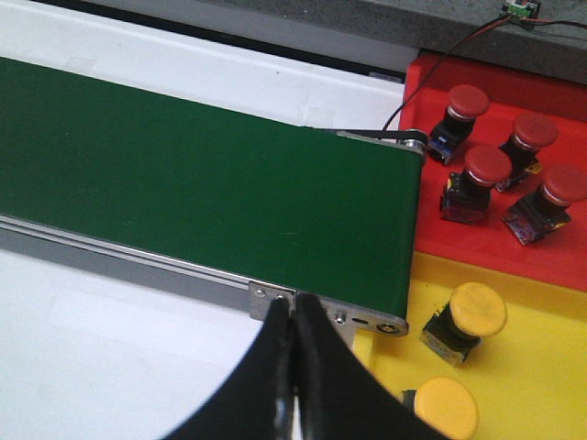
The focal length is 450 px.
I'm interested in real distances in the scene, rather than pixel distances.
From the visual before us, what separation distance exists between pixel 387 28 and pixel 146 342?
37.8cm

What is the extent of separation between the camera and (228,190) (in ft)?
1.152

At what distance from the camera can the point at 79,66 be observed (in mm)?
508

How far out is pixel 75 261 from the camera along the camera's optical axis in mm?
387

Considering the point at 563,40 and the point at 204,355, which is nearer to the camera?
the point at 204,355

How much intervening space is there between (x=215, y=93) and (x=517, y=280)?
0.351m

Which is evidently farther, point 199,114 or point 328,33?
point 328,33

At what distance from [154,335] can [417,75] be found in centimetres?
37.2

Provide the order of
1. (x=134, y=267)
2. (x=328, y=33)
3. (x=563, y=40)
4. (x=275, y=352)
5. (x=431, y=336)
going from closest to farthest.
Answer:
(x=275, y=352) < (x=431, y=336) < (x=134, y=267) < (x=563, y=40) < (x=328, y=33)

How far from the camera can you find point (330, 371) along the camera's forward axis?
7.8 centimetres

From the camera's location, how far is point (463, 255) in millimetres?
375

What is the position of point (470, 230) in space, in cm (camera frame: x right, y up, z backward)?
(16.8, -2.0, -42.4)

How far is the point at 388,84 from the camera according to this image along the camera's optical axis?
0.526 m

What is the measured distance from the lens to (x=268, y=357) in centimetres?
8.3

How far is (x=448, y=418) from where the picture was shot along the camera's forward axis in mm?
266

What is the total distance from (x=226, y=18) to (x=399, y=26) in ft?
0.649

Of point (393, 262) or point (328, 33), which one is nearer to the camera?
point (393, 262)

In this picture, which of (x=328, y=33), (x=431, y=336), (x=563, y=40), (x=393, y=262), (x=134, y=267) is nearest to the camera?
(x=393, y=262)

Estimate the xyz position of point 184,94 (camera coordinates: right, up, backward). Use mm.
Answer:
(-116, 126, -497)

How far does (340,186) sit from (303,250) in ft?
0.216

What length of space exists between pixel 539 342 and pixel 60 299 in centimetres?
39.0

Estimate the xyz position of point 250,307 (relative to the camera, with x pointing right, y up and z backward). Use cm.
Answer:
(-3.1, -7.6, -35.0)

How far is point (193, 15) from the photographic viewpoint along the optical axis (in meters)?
0.532
